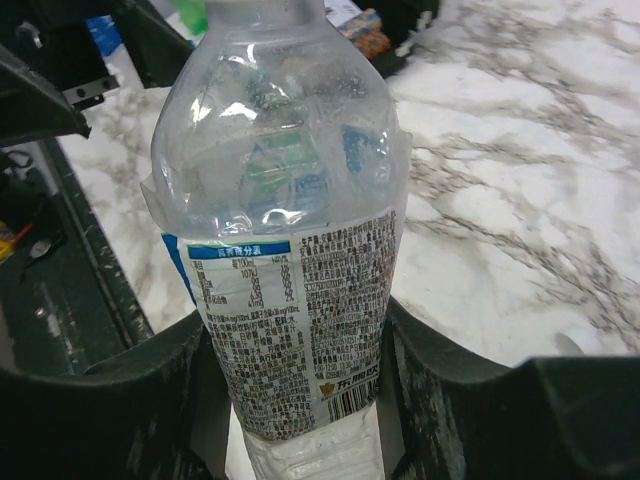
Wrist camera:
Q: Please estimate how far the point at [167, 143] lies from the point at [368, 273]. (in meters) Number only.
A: 0.052
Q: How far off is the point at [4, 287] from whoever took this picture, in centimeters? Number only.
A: 52.4
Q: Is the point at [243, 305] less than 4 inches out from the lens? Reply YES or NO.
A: YES.
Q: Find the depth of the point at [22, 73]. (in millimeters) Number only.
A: 188
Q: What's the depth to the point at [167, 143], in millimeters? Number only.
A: 82
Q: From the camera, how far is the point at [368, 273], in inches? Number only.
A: 3.5
